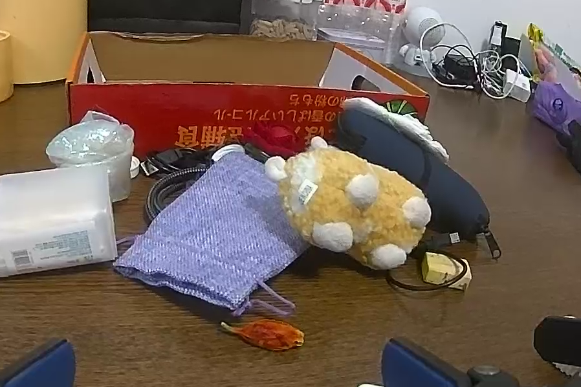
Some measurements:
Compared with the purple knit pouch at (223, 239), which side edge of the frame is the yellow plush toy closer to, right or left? Right.
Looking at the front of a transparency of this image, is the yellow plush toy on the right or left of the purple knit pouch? Right.
